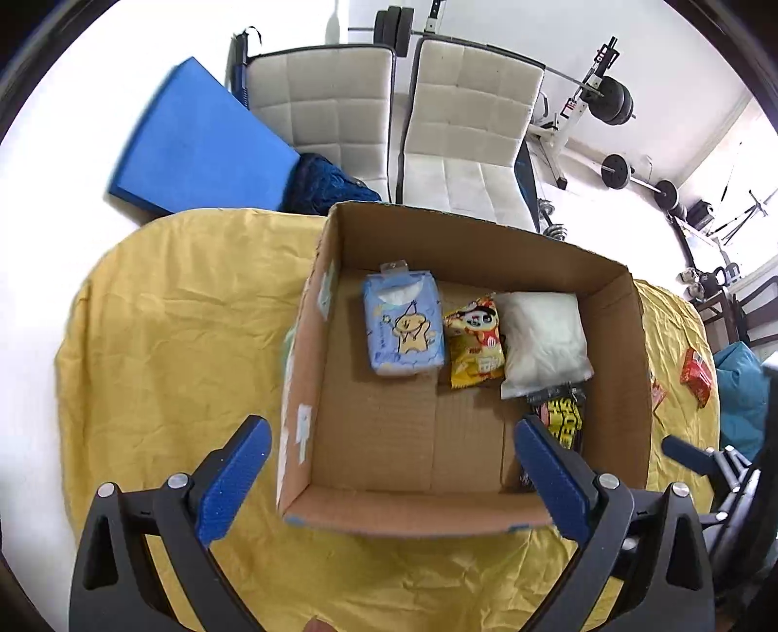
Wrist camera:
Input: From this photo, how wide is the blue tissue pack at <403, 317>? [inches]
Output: About 2.8 in, judging by the image.
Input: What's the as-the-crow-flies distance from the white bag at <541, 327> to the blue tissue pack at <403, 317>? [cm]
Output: My estimate is 13.7 cm.
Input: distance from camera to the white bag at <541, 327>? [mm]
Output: About 267 mm.
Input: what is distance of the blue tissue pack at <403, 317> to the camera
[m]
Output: About 0.274 m.
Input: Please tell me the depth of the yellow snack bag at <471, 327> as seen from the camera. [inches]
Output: Roughly 10.8 in.
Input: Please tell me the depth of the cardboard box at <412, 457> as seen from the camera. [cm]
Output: Estimated at 26.9 cm.
